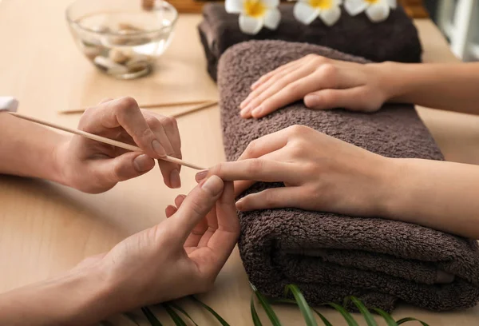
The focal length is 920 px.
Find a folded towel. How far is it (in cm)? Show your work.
Location: (334, 37)
Endpoints: (199, 30), (418, 38)
Size in the image = √((418 - 199)² + (38 - 30)²) = 219 px
Real size ≈ 25.1 cm
Distance = focal length · real size / size in the image = 920 · 25.1 / 219 = 105.4 cm
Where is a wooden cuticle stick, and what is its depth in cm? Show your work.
Location: (102, 139)
Endpoints: (8, 112), (203, 168)
Size in the image = √((203 - 8)² + (168 - 112)²) = 203 px
Real size ≈ 16.8 cm
Distance = focal length · real size / size in the image = 920 · 16.8 / 203 = 76.1 cm
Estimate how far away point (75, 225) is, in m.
0.820
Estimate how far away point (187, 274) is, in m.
0.727
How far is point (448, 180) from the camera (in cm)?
76.3
